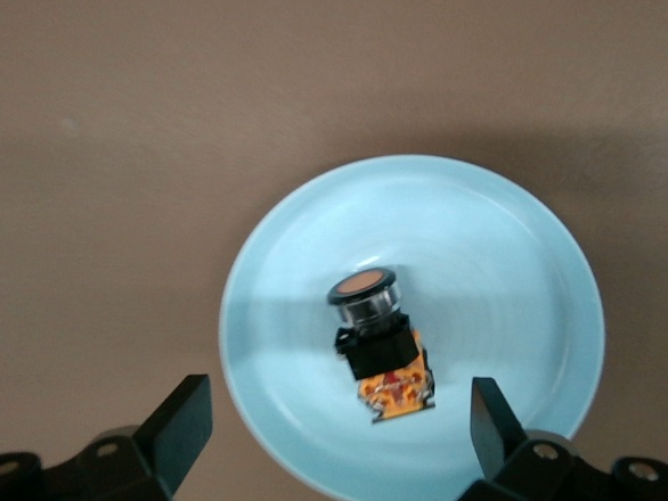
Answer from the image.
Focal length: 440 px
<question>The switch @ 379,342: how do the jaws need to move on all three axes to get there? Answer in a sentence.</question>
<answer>Shift 2 centimeters to the right, 1 centimeter up and 3 centimeters forward.</answer>
